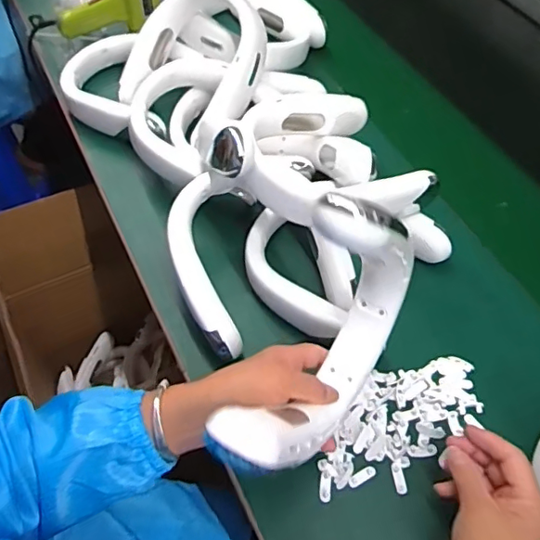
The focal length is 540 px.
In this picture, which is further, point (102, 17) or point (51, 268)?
point (51, 268)

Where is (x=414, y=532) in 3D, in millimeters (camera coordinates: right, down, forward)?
(128, 232, 480)

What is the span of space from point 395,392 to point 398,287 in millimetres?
146

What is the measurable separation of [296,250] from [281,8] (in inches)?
19.99

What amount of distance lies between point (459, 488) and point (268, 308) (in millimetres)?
271

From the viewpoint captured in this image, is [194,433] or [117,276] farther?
[117,276]

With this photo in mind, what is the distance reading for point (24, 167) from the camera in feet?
5.08

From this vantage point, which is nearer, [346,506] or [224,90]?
[346,506]

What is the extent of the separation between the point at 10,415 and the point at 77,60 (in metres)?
0.57

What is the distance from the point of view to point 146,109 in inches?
28.26

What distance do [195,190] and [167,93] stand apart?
231 millimetres

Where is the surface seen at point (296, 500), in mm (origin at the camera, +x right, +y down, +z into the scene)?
(26, 230, 542)

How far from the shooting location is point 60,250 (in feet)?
3.42

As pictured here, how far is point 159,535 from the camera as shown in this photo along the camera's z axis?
609mm

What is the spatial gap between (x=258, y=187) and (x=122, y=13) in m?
0.46

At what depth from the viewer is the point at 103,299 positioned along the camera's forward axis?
1300 mm

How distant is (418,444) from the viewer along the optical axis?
53.8 cm

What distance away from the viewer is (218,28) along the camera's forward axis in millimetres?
802

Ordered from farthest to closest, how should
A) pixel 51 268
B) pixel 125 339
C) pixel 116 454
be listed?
pixel 125 339
pixel 51 268
pixel 116 454

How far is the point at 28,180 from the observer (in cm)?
157.4

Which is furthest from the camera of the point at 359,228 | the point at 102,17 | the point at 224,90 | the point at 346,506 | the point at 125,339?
the point at 125,339

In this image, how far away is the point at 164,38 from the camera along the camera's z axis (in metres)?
0.78

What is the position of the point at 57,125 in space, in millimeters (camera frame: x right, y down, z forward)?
(-584, -396, 1490)
